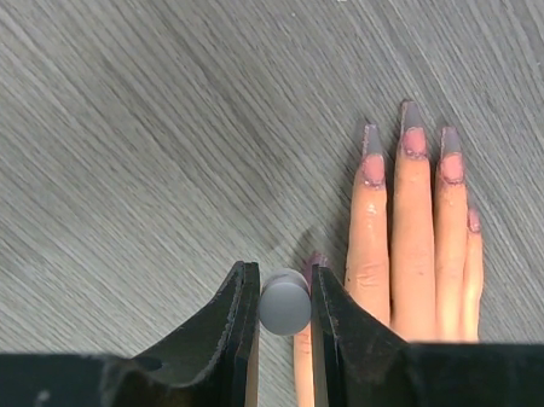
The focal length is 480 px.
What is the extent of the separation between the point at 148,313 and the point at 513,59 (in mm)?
185

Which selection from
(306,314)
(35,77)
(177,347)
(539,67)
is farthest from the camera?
(539,67)

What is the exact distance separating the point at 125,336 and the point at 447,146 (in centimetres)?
15.7

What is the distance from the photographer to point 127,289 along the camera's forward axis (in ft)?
0.650

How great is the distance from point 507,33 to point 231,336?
17.0 centimetres

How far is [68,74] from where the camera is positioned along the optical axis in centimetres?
17.2

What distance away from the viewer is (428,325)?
0.632 ft

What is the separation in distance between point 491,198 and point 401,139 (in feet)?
0.188

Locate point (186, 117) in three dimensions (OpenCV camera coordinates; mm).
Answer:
(-32, -32, 182)

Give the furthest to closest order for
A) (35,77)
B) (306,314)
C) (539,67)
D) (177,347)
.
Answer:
(539,67) → (35,77) → (306,314) → (177,347)

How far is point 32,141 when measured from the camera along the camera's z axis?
177mm

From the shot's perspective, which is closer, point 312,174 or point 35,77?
point 35,77

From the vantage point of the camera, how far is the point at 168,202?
19.0 cm

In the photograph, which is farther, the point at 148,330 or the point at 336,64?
the point at 148,330

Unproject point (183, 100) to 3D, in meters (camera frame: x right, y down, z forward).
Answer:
(-0.033, -0.038, 0.179)

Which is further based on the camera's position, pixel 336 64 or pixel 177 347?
pixel 336 64

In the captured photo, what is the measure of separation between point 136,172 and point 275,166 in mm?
54

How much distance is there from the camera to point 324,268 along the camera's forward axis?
0.140 m

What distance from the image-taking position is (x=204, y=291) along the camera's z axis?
20.3cm

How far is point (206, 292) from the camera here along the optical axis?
0.668 ft

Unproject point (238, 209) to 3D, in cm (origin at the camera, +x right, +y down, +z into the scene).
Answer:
(-1.3, 0.3, 19.5)

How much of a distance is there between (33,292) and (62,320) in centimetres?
1.6

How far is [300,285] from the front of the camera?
141 mm
